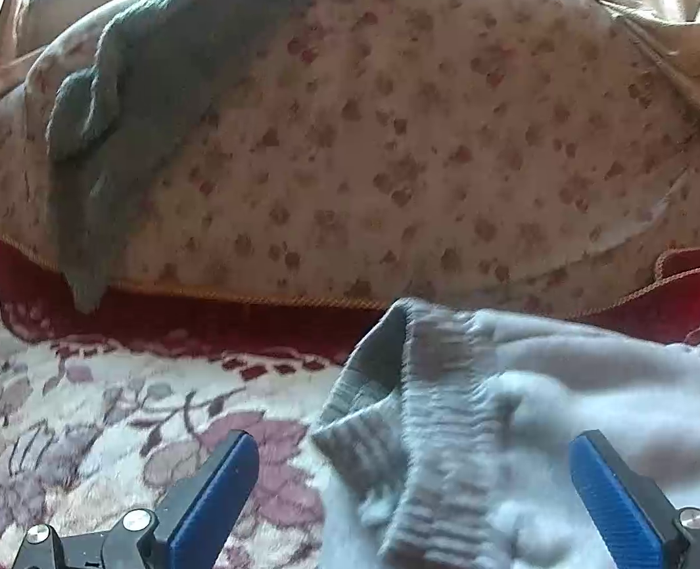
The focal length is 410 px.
I'm checking: the folded pants at (x=523, y=508) further than 4 in from the camera? Reply YES or NO.
YES
I'm checking: the surface at (x=448, y=112) further than 40 in from the camera? Reply YES or NO.
NO
I'm checking: the surface at (x=399, y=166) further than 30 in from the camera? Reply YES or NO.
NO
I'm checking: the surface at (x=421, y=553) further than 7 in from the camera? Reply YES or NO.
NO
I'm checking: the surface at (x=125, y=209) further than 10 in from the camera? Reply YES or NO.
YES
